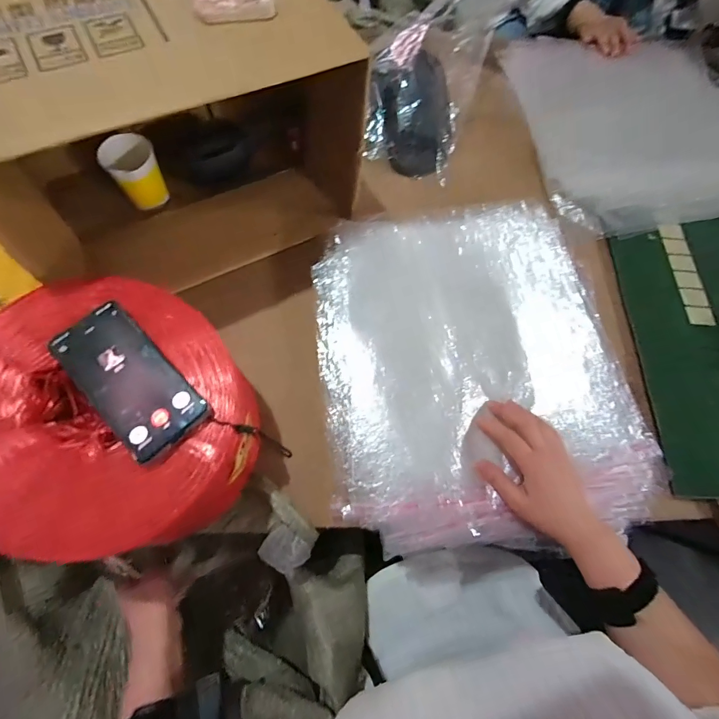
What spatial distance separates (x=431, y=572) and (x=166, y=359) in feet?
1.537

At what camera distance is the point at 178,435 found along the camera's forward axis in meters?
0.356

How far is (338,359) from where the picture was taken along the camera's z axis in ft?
1.616

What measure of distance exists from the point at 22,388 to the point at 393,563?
1.597ft

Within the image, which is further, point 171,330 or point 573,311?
point 573,311

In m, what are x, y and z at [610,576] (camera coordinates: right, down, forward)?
(0.260, 0.225, 0.399)

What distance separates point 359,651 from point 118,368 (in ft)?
1.395

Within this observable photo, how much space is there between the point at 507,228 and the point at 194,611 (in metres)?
0.702

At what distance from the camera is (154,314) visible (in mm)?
401

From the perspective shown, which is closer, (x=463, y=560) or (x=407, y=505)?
(x=407, y=505)

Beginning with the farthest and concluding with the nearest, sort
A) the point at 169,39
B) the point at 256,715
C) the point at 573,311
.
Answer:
the point at 573,311, the point at 256,715, the point at 169,39

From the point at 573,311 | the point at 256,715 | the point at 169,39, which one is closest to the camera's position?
the point at 169,39

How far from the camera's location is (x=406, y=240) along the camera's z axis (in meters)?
0.553

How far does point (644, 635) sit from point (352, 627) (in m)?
0.312

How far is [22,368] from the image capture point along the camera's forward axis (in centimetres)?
37.8

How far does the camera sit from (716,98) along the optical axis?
736 mm

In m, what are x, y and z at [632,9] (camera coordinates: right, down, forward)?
(0.729, -0.936, 1.032)

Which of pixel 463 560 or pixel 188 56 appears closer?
pixel 188 56

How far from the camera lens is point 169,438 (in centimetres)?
35.4

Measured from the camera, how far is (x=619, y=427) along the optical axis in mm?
473

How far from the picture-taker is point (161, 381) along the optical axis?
1.225 feet

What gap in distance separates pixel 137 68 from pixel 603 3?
122.6 centimetres

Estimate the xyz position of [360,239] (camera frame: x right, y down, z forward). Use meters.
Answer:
(0.002, -0.168, 0.538)
